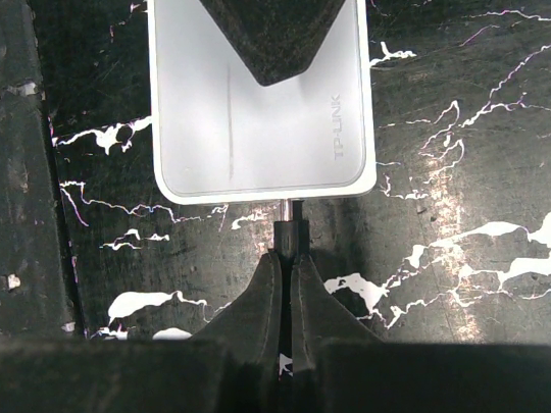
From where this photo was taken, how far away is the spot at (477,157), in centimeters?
14.5 centimeters
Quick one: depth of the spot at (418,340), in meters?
0.148 meters
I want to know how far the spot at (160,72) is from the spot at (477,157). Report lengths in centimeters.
10.7 centimeters
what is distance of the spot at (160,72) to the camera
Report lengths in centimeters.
14.0 centimeters
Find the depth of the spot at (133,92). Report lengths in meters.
0.169 meters
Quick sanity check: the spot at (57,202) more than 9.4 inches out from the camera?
No
